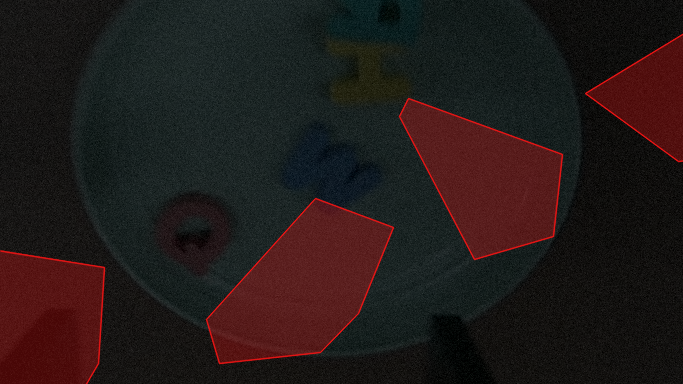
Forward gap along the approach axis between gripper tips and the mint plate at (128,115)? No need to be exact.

The remaining forward travel before the fingers are even with the mint plate at (128,115) is 4 inches.

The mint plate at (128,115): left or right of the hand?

With respect to the fingers, the mint plate at (128,115) is located on the left.

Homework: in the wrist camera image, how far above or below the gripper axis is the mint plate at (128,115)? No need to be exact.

Aligning the fingers with the mint plate at (128,115), as seen in the wrist camera, takes a vertical move of 2 inches up.

